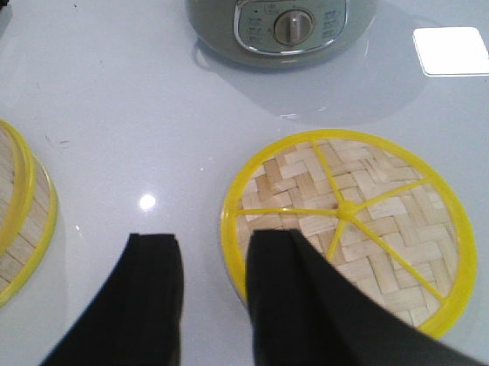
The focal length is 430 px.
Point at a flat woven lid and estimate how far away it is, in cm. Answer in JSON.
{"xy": [367, 219], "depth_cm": 37.1}
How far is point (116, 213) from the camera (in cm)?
43.9
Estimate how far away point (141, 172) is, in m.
0.467
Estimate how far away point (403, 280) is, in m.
0.348
